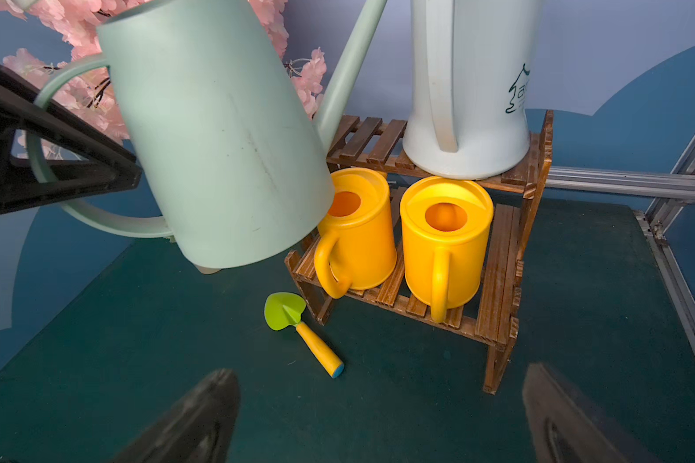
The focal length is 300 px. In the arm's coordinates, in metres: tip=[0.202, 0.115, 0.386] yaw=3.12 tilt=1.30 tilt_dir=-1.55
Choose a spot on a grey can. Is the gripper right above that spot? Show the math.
Grey can: pixel (480, 87)
Spot straight below the gripper: below the picture
Offset right in the picture ≈ 0.098 m
Offset up in the picture ≈ 0.237 m
Picture right, in the arm's axes = (cos(yaw), sin(yaw)) = (cos(3.12), sin(3.12)) = (-1.000, 0.022)
Picture up, in the arm's axes = (-sin(yaw), cos(yaw)) = (-0.022, -1.000)
Move = offset right × picture right + offset up × picture up = 0.098 × (-1.000, 0.022) + 0.237 × (-0.022, -1.000) = (-0.103, -0.235) m
Goal = tip + move = (0.202, 0.115) + (-0.103, -0.235) = (0.099, -0.120) m
Length of the move = √((-0.103)² + (-0.235)²) = 0.257 m
Lined up (within 0.02 m)? 0.257 ≥ 0.02, so no
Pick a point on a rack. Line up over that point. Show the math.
Rack: pixel (501, 266)
Spot straight below the gripper: below the picture
Offset right in the picture ≈ 0.141 m
Offset up in the picture ≈ 0.216 m
Picture right, in the arm's axes = (cos(yaw), sin(yaw)) = (cos(3.12), sin(3.12)) = (-1.000, 0.022)
Picture up, in the arm's axes = (-sin(yaw), cos(yaw)) = (-0.022, -1.000)
Move = offset right × picture right + offset up × picture up = 0.141 × (-1.000, 0.022) + 0.216 × (-0.022, -1.000) = (-0.146, -0.213) m
Goal = tip + move = (0.202, 0.115) + (-0.146, -0.213) = (0.056, -0.098) m
Length of the move = √((-0.146)² + (-0.213)²) = 0.258 m
Lined up to begin with (within 0.02 m)? 0.258 ≥ 0.02, so no
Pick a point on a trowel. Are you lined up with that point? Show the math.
Trowel: pixel (301, 325)
Spot straight below the gripper: below the picture
Offset right in the picture ≈ -0.168 m
Offset up in the picture ≈ 0.230 m
Picture right, in the arm's axes = (cos(yaw), sin(yaw)) = (cos(3.12), sin(3.12)) = (-1.000, 0.022)
Picture up, in the arm's axes = (-sin(yaw), cos(yaw)) = (-0.022, -1.000)
Move = offset right × picture right + offset up × picture up = -0.168 × (-1.000, 0.022) + 0.230 × (-0.022, -1.000) = (0.163, -0.234) m
Goal = tip + move = (0.202, 0.115) + (0.163, -0.234) = (0.365, -0.119) m
Length of the move = √(0.163² + (-0.234)²) = 0.285 m
Lined up (within 0.02 m)? 0.285 ≥ 0.02, so no
